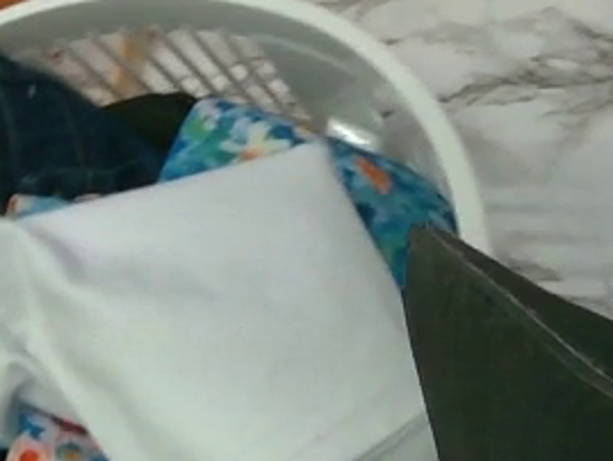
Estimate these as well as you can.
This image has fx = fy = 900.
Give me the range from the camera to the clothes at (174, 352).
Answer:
37.9 cm
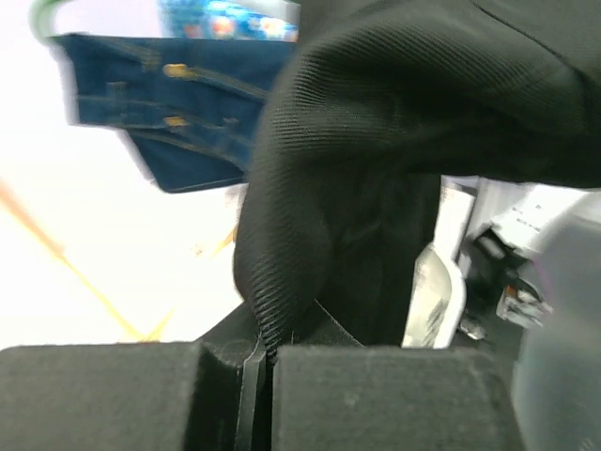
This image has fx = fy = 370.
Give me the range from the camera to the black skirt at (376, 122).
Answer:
10.2 cm
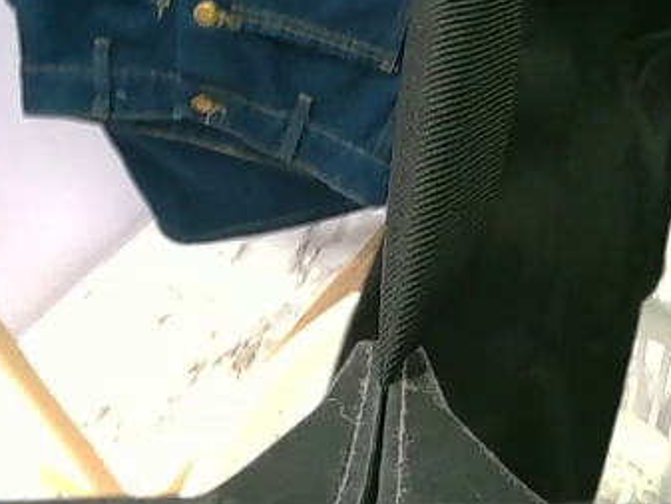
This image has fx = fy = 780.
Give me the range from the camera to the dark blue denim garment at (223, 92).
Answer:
64.3 cm
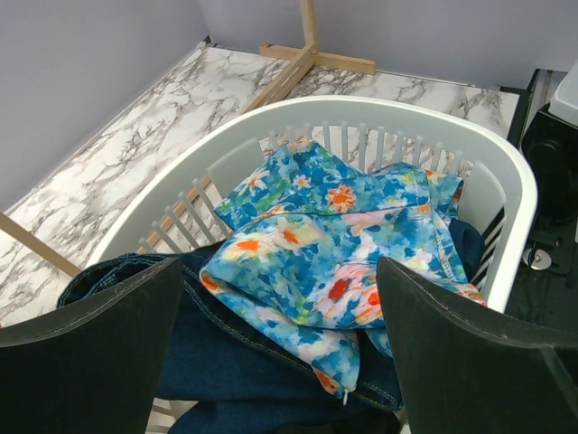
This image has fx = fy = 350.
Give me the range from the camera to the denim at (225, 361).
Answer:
29.0 cm
